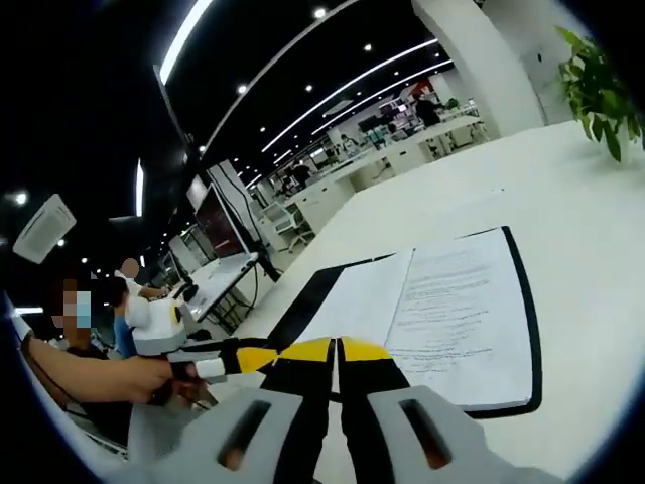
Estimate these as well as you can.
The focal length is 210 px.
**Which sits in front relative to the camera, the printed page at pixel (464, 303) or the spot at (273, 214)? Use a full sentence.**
Of the printed page at pixel (464, 303) and the spot at (273, 214), the one in front from the camera's view is the printed page at pixel (464, 303).

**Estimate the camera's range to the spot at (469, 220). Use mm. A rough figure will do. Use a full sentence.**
In camera coordinates, the spot at (469, 220) has a depth of 383 mm.

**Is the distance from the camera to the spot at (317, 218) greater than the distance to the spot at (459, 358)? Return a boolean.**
true

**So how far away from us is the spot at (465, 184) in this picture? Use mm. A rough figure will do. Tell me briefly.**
The camera depth at the spot at (465, 184) is 534 mm.

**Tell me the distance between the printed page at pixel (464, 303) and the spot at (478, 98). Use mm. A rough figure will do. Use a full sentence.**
From the printed page at pixel (464, 303) to the spot at (478, 98) it is 2982 mm.

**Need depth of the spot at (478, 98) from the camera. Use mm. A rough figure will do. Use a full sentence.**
The range from the camera to the spot at (478, 98) is 1699 mm.

